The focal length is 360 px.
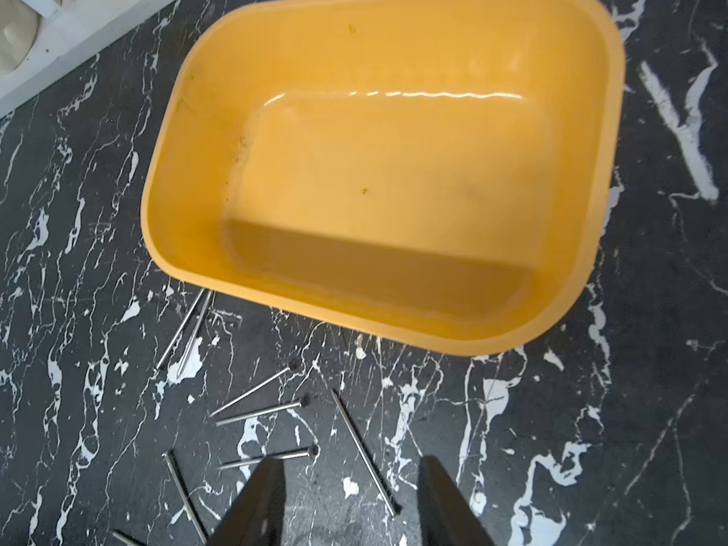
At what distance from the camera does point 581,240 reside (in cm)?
14.3

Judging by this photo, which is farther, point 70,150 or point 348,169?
point 70,150

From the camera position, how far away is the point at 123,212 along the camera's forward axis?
321 millimetres

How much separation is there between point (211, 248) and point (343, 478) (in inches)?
6.71

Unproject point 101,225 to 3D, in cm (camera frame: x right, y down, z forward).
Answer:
(-24.9, -4.2, 32.7)

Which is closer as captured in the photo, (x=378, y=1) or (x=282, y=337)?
(x=378, y=1)

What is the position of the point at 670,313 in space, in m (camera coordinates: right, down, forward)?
(0.153, 0.019, 0.186)

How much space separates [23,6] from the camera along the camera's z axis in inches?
14.65

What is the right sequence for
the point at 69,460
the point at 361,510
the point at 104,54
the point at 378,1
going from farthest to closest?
the point at 104,54 → the point at 69,460 → the point at 361,510 → the point at 378,1

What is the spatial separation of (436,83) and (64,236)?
36.9cm

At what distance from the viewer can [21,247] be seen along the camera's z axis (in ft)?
1.18

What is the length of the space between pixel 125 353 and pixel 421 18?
315mm

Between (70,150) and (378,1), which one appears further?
(70,150)

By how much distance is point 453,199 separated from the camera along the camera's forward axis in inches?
8.84

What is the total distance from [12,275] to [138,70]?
237 mm

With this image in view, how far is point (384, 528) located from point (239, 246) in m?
0.20

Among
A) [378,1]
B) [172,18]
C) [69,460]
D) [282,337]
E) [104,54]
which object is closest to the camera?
[378,1]

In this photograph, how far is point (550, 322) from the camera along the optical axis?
14.1cm

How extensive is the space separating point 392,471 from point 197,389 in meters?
0.15

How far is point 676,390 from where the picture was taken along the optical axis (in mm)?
180

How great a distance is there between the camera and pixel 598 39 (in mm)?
155

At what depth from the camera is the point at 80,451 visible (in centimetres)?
28.7

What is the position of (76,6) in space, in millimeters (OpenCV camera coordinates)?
(-312, -270, 371)
